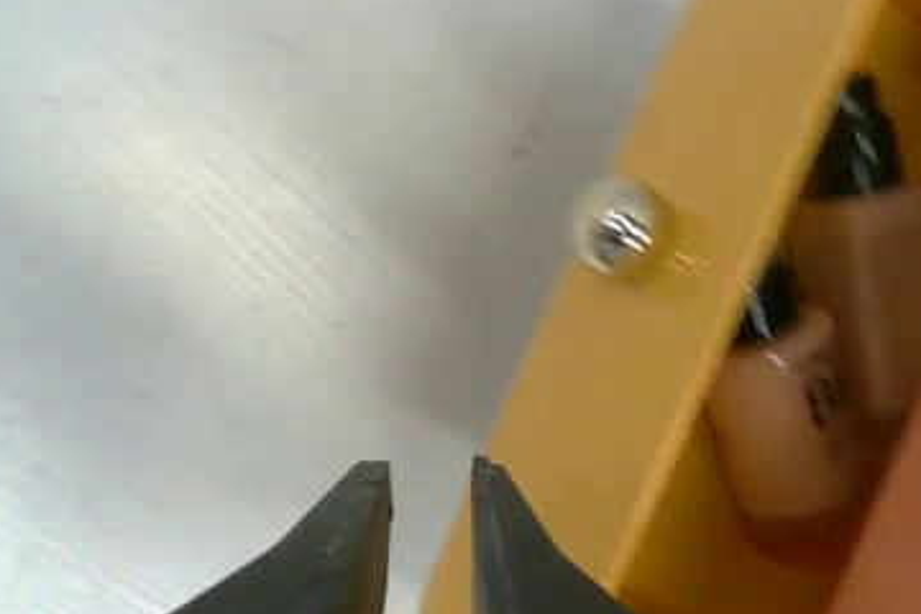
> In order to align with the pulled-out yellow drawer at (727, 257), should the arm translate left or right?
right
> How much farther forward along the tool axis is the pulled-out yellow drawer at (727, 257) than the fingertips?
6.2 centimeters
